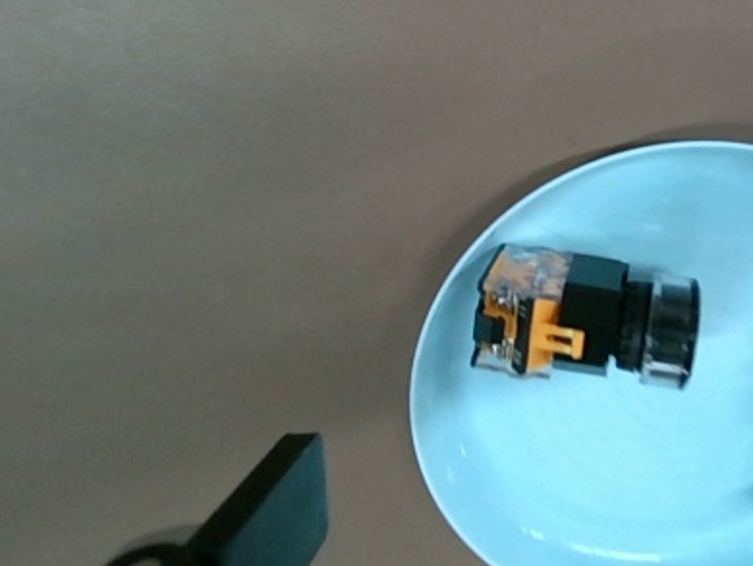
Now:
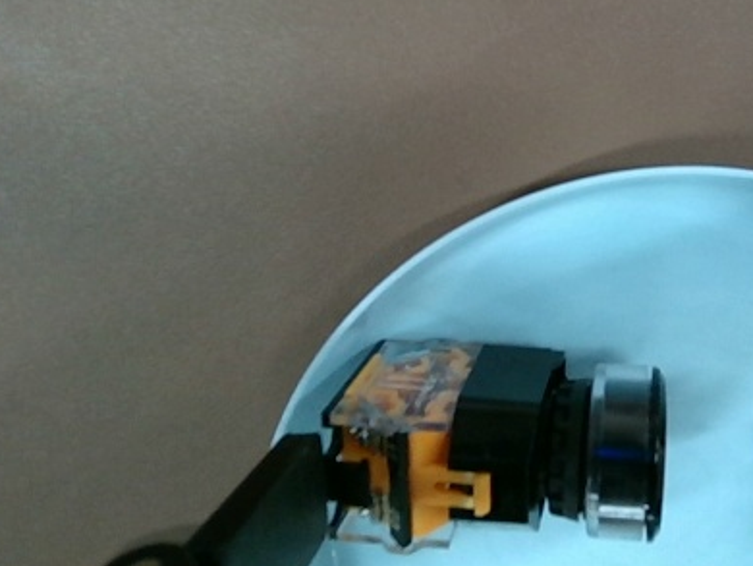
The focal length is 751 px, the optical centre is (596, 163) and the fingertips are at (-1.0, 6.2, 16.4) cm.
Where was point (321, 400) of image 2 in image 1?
[468, 278]
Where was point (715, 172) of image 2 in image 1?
[746, 148]
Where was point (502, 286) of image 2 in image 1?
[590, 214]
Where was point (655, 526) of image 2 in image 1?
[686, 380]
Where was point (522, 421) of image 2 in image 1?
[607, 301]
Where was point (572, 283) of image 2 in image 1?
[639, 216]
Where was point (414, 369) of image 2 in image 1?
[528, 264]
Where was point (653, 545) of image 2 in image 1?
[682, 394]
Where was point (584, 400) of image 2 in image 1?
[646, 294]
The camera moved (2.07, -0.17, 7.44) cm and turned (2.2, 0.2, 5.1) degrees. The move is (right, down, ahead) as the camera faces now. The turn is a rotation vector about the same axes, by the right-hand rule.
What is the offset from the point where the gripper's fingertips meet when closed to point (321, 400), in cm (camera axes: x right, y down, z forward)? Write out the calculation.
Same point in image 1: (468, 278)
Lens distortion: small
Without the rotation = (468, 278) rotated by (-2.2, -0.2, -5.1) degrees = (477, 319)
Shift in x = 477 − 321 = 156 px
Pixels from centre = 477 − 596 = -119 px
Depth = (focal length × move right − pixels from centre × move ahead) ÷ shift = (751 × 2.07 − (-119) × 7.44) ÷ 156 = (1554.57 − (-885.36)) ÷ 156 = 2439.93 ÷ 156 = 15.6 cm
Right of the camera = (x − centre x) × depth ÷ focal length = (321 − 596) × 15.6 ÷ 751 = -5.7 cm
Down from the camera = (y − centre y) × depth ÷ focal length = (400 − 163) × 15.6 ÷ 751 = 4.9 cm
Offset = (right, down, depth) − fingertips = (-5.7, 4.9, 15.6) − (-1.0, 6.2, 16.4) = (-4.7, -1.3, -0.8) cm
Would the fingertips close on that exact spot? maybe
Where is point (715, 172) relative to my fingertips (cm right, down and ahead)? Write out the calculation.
Same point in image 1: (746, 148)
Lens distortion: small
Without the rotation = (746, 148) rotated by (-2.2, -0.2, -5.1) degrees = (743, 164)
Shift in x = 743 − 715 = 28 px
Pixels from centre = 743 − 596 = 147 px
Depth = (focal length × move right − pixels from centre × move ahead) ÷ shift = (751 × 2.07 − 147 × 7.44) ÷ 28 = (1554.57 − 1093.68) ÷ 28 = 460.89 ÷ 28 = 16.5 cm
Right of the camera = (x − centre x) × depth ÷ focal length = (715 − 596) × 16.5 ÷ 751 = 2.6 cm
Down from the camera = (y − centre y) × depth ÷ focal length = (172 − 163) × 16.5 ÷ 751 = 0.2 cm
Offset = (right, down, depth) − fingertips = (2.6, 0.2, 16.5) − (-1.0, 6.2, 16.4) = (3.6, -6.0, 0.1) cm
Would the fingertips close on that exact spot? no
